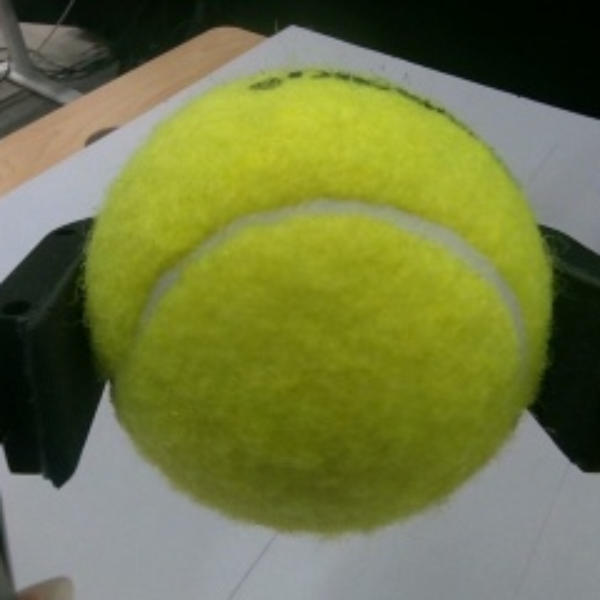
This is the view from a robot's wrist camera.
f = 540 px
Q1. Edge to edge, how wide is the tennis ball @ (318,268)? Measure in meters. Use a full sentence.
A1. The tennis ball @ (318,268) has a width of 0.067 meters.

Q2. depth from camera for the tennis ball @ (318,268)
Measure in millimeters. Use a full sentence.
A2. The estimated depth of the tennis ball @ (318,268) from the camera is 64 millimeters.

